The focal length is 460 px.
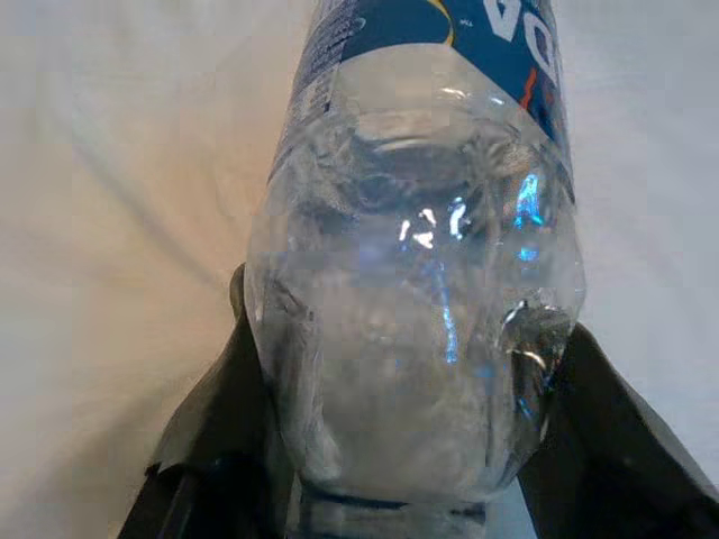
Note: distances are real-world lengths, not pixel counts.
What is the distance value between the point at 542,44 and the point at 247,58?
103 mm

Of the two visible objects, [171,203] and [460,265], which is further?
[171,203]

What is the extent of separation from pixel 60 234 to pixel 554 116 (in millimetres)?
123

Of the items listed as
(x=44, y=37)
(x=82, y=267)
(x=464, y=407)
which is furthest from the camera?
(x=44, y=37)

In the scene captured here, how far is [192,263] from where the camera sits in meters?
0.119

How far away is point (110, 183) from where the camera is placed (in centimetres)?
12.9

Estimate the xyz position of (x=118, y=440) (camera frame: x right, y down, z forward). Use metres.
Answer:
(-0.052, 0.036, 0.096)

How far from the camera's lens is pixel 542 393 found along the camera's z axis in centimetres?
6.9

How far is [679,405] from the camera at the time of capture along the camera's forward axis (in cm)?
11.9

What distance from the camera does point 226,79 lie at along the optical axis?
0.152m

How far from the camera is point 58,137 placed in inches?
5.25

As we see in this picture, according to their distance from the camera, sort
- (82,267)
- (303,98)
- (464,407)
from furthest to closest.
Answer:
(82,267)
(303,98)
(464,407)

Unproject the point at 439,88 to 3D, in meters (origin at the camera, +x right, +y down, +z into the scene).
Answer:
(0.013, -0.031, 0.078)

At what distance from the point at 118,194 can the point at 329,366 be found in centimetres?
9.5

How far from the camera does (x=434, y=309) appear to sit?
66mm

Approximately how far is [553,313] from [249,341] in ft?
0.156

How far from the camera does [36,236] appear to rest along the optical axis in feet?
0.385

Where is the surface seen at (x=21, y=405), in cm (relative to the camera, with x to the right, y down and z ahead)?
(-7.2, 2.9, 9.6)

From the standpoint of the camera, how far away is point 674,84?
0.178 m

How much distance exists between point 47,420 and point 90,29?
5.15 inches

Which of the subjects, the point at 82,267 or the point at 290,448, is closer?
the point at 290,448

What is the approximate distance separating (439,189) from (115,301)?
85mm
